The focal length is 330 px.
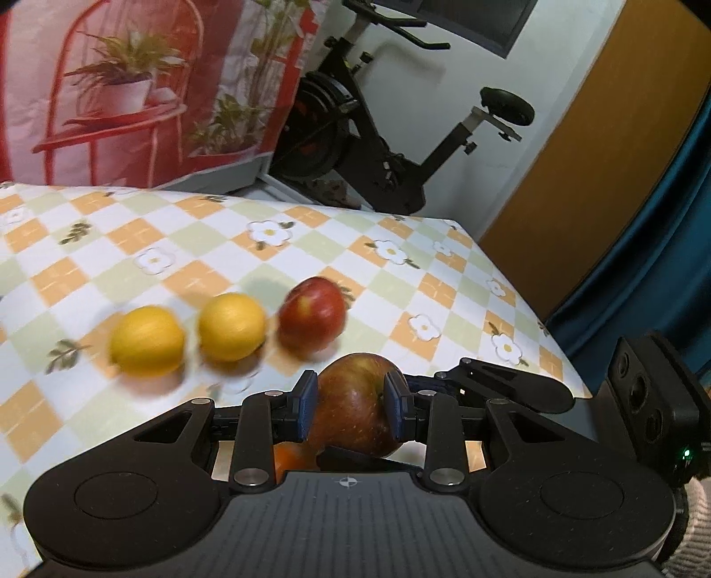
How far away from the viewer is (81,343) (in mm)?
218

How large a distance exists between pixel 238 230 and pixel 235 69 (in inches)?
29.45

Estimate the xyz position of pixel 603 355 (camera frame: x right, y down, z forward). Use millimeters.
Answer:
(637, 135, 643)

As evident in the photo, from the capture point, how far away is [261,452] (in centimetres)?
7.1

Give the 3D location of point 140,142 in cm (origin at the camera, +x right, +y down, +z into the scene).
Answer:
(-54.5, -41.3, 67.3)

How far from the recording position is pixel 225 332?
242mm

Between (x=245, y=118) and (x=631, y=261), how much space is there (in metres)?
1.270

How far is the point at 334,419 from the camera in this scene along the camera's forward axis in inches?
5.94

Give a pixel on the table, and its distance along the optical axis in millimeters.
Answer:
(400, 285), 437 millimeters

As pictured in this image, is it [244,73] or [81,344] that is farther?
[244,73]

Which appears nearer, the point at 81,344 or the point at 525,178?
the point at 81,344

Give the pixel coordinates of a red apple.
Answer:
(312, 316)

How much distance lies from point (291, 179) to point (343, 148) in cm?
28.1

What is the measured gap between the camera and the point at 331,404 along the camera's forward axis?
154 mm

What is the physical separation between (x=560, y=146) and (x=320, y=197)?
3.405 ft

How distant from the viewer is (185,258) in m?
0.332

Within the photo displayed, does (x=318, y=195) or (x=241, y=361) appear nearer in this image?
(x=241, y=361)

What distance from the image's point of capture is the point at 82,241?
285 mm

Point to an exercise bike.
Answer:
(369, 134)

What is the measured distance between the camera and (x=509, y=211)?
814mm
